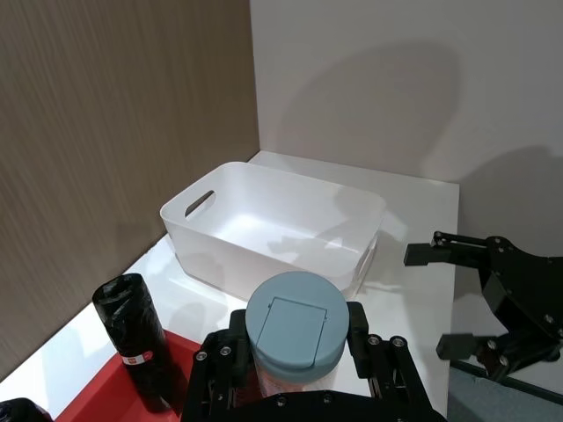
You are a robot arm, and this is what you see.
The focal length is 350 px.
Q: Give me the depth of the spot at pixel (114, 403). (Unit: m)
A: 0.36 m
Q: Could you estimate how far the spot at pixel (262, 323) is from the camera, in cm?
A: 17 cm
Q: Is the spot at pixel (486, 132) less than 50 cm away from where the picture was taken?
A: no
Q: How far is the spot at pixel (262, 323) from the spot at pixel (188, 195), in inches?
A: 17 in
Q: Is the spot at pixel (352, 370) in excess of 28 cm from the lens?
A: yes
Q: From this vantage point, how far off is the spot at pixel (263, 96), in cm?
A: 85 cm
